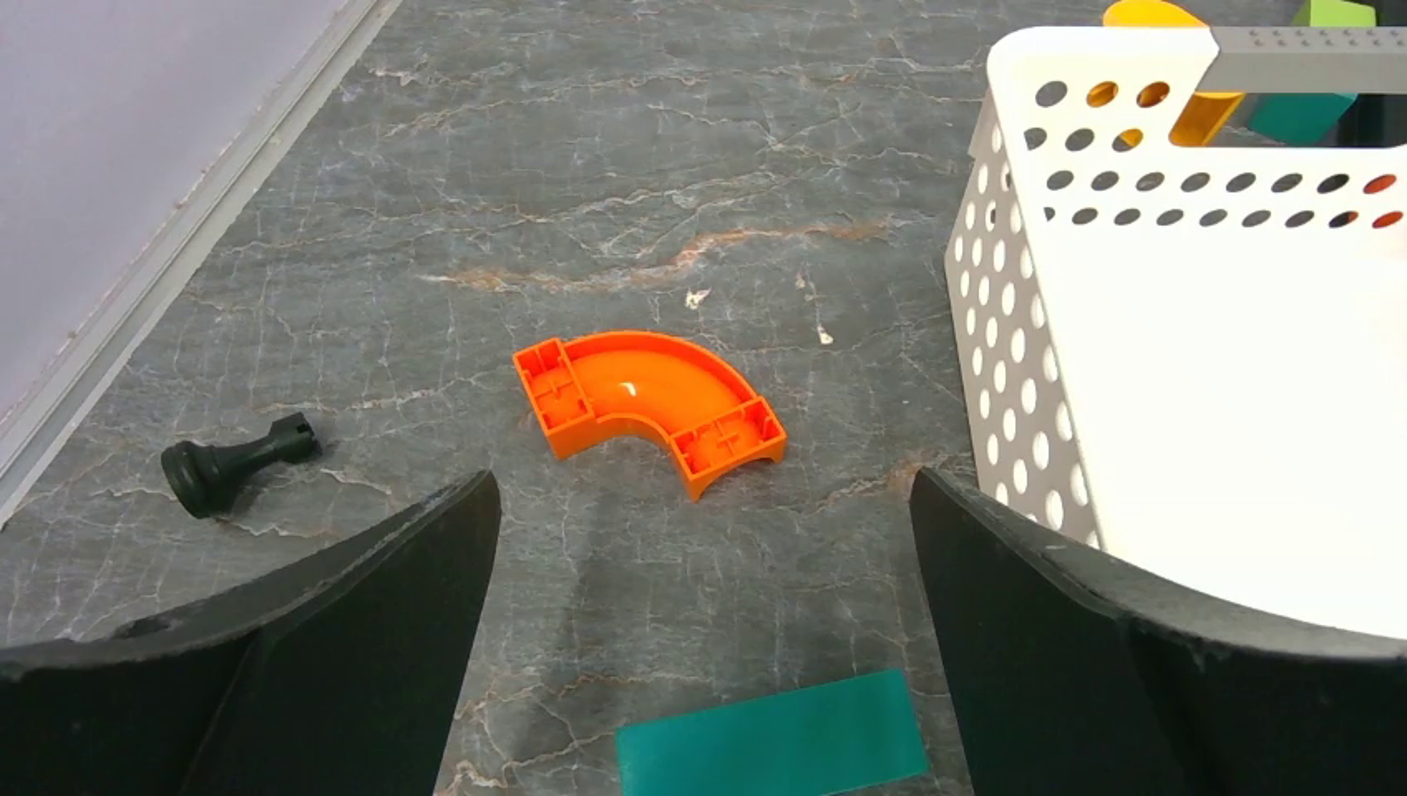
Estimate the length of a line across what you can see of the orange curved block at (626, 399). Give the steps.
Real span ≈ 8.8 cm
Edges: (514, 365), (783, 448)
Span in the image = √((783 − 514)² + (448 − 365)²) = 282 px
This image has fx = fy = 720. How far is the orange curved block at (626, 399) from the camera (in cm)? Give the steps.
Distance = focal length × real span ÷ span in the image = 720 × 8.8 ÷ 282 = 22.5 cm
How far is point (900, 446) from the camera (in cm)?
22.9
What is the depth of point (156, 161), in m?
0.322
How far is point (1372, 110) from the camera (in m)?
0.269
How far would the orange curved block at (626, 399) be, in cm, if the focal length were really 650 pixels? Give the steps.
Distance = focal length × real span ÷ span in the image = 650 × 8.8 ÷ 282 = 20.3 cm
